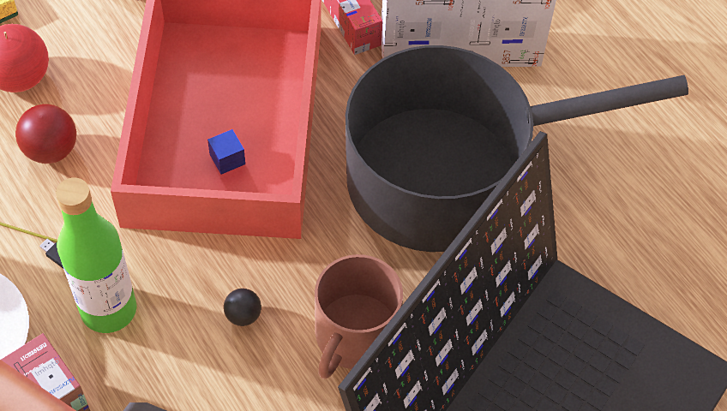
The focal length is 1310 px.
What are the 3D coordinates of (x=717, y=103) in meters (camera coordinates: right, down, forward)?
(0.420, -0.121, 1.552)

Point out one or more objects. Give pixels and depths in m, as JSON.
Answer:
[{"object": "ball", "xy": [242, 306], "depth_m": 1.352}]

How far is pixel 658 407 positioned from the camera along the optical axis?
1.333m

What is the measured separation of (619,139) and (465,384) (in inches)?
14.55

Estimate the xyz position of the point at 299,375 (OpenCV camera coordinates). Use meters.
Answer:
(-0.066, 0.176, 1.354)

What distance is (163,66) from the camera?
1.557 m

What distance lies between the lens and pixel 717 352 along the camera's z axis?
138.0 centimetres

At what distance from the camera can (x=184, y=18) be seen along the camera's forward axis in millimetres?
1584

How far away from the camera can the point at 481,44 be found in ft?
5.030

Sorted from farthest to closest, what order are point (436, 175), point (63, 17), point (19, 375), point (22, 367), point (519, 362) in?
1. point (63, 17)
2. point (436, 175)
3. point (519, 362)
4. point (22, 367)
5. point (19, 375)

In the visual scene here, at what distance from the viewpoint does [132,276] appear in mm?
1410

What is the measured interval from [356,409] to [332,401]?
190 millimetres

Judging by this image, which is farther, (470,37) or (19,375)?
(470,37)

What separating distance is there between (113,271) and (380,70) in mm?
372

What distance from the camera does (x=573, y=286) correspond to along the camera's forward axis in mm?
1404

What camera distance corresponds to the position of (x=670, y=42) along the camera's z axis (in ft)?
5.247

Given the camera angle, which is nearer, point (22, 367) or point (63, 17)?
point (22, 367)

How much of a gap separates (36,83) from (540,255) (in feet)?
2.010
